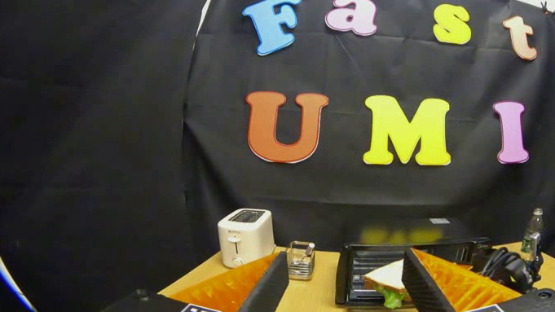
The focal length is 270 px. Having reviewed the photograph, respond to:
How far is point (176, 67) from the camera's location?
3.110ft

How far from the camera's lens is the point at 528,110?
2.265 ft

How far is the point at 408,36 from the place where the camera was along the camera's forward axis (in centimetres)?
87.6

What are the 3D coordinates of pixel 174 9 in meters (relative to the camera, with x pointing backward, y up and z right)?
(-0.873, 0.663, -0.486)

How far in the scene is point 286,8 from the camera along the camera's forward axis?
39.35 inches

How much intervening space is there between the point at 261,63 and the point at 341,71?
1.085 feet

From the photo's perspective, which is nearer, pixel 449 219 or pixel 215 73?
pixel 449 219

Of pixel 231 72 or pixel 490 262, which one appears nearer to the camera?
pixel 490 262

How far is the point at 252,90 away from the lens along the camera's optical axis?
101.5cm

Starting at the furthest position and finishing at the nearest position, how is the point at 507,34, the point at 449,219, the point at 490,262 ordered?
1. the point at 507,34
2. the point at 449,219
3. the point at 490,262

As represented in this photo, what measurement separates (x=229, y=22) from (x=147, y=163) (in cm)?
77.0

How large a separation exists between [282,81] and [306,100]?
13.3cm

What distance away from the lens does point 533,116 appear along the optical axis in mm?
681

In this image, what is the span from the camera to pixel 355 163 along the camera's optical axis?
3.008 feet

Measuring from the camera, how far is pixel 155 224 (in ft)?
2.951

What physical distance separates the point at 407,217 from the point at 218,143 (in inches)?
31.05

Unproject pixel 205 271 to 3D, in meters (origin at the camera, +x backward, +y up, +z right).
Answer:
(-0.659, -0.366, -0.226)
